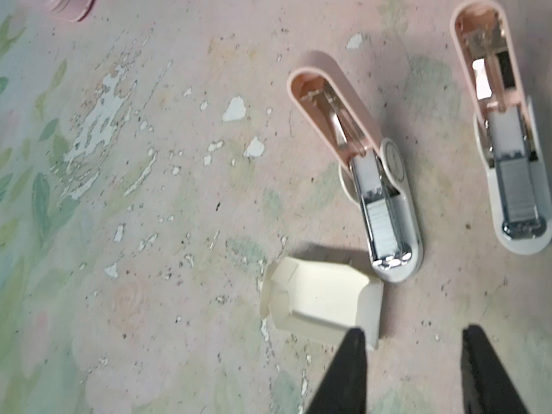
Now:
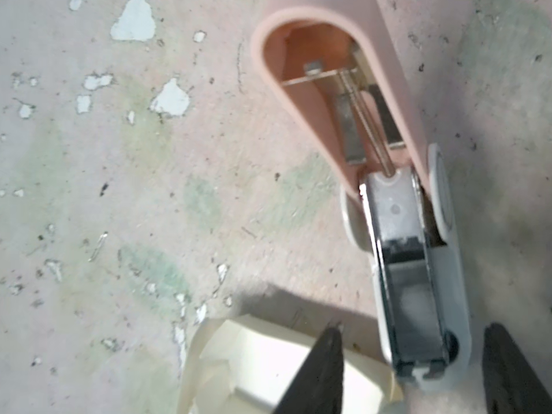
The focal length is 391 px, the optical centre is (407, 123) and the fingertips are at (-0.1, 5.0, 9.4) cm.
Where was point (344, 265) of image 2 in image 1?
[351, 223]
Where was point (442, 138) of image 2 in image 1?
[397, 138]
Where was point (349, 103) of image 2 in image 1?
[335, 114]
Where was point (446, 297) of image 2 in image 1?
[402, 223]
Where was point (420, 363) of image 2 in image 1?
[388, 259]
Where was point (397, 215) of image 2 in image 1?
[370, 177]
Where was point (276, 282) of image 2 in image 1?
[313, 241]
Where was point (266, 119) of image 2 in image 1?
[305, 149]
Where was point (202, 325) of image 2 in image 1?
[272, 264]
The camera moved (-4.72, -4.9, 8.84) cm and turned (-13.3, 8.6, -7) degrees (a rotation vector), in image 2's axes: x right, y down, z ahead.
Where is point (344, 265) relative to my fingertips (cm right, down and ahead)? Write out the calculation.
In image 1: (351, 223)
Lens distortion: small
Corrected for the turn = (351, 223) rotated by (13.3, -8.6, 7) degrees = (285, 121)
Shift in y = 121 - 265 = -144 px
Pixels from centre = 121 - 123 = -2 px
Depth = (focal length * move down - pixels from centre * move ahead) / shift = (391 * (-4.9) - (-2) * 8.84) / (-144) = (-1915.9 - (-17.68)) / (-144) = -1898.22 / (-144) = 13.2 cm
Right of the camera ≈ -2.1 cm
Down from the camera ≈ 4.5 cm
Offset = (right, down, depth) - fingertips = (-2.1, 4.5, 13.2) - (-0.1, 5.0, 9.4) = (-2.0, -0.5, 3.8) cm
Would closing now pinch that exact spot? no
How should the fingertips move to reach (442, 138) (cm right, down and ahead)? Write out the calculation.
In image 1: (397, 138)
Lens distortion: small
Corrected for the turn = (397, 138) rotated by (13.3, -8.6, 7) degrees = (341, 41)
Shift in x = 341 - 442 = -101 px
Pixels from centre = 341 - 407 = -66 px
Depth = (focal length * move right - pixels from centre * move ahead) / shift = (391 * (-4.72) - (-66) * 8.84) / (-101) = (-1845.52 - (-583.44)) / (-101) = -1262.08 / (-101) = 12.5 cm
Right of the camera = (x - centre x) * depth / focal length = (442 - 407) * 12.5 / 391 = 1.1 cm
Down from the camera = (y - centre y) * depth / focal length = (138 - 123) * 12.5 / 391 = 0.5 cm
Offset = (right, down, depth) - fingertips = (1.1, 0.5, 12.5) - (-0.1, 5.0, 9.4) = (1.2, -4.5, 3.1) cm
Would closing now pinch that exact spot? no
